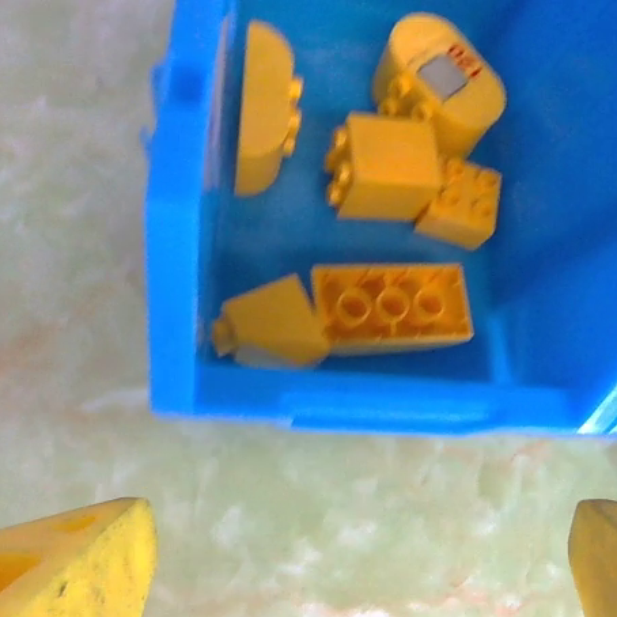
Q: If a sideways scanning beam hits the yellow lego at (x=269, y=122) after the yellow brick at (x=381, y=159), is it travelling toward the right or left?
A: Left
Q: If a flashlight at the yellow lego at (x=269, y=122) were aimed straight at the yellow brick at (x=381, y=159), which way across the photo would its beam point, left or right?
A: Right
